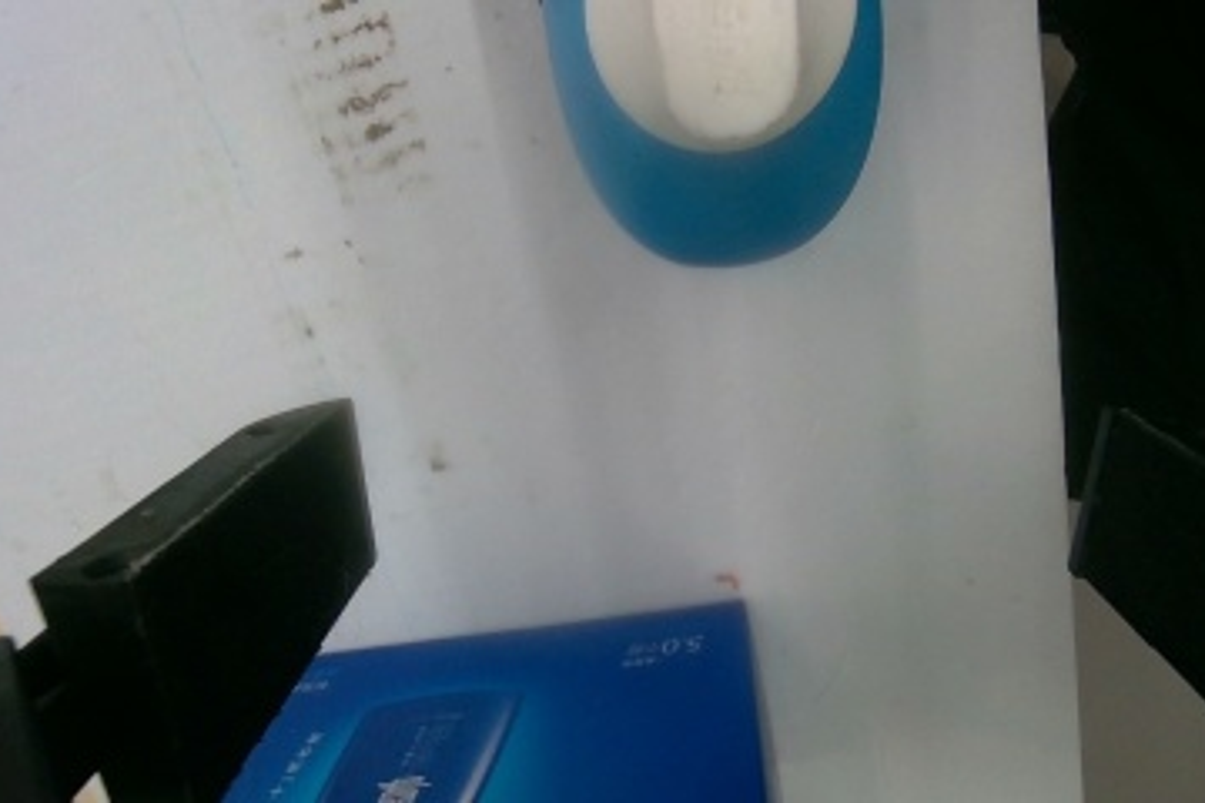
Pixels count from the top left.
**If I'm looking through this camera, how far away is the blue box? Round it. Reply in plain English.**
11 in from the camera.

